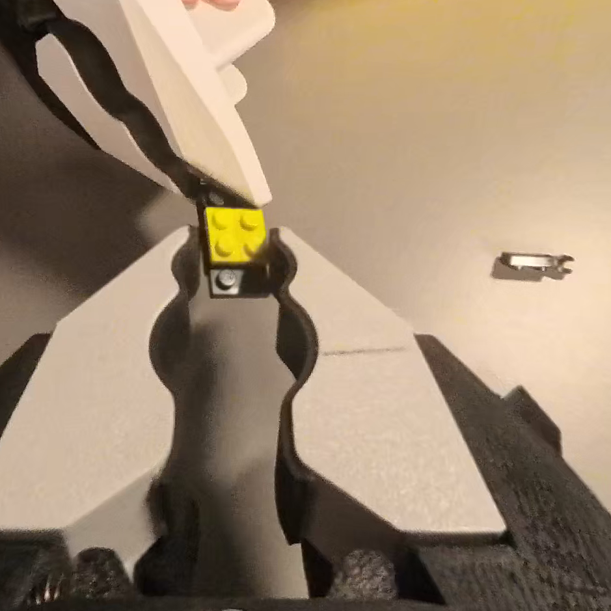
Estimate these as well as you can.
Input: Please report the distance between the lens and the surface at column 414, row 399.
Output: roughly 8.6 centimeters
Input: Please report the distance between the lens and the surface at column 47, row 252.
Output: roughly 17.8 centimeters
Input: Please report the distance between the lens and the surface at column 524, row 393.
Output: roughly 16.5 centimeters
